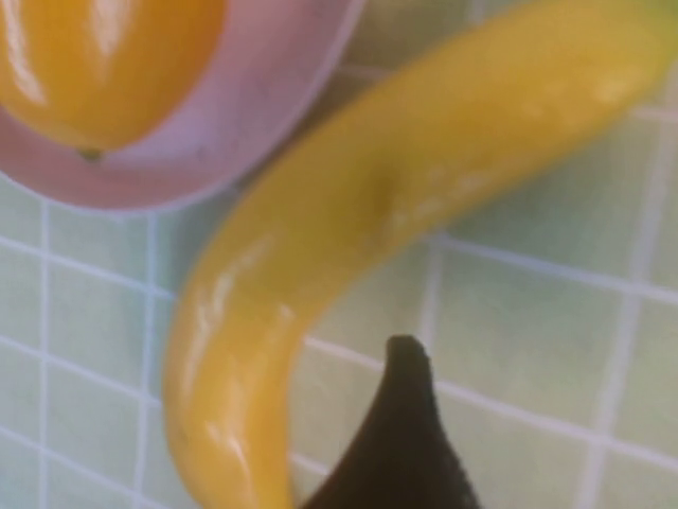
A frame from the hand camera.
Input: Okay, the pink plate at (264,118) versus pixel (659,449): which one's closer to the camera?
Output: Pixel (659,449).
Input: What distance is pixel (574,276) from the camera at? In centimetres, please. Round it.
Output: Around 17 centimetres.
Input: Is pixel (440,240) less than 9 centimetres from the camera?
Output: No.
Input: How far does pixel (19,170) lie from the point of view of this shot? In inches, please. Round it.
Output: I'd estimate 8 inches.
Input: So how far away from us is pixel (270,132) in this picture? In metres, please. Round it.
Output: About 0.20 metres.
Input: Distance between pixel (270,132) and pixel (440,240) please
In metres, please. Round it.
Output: 0.06 metres or so.
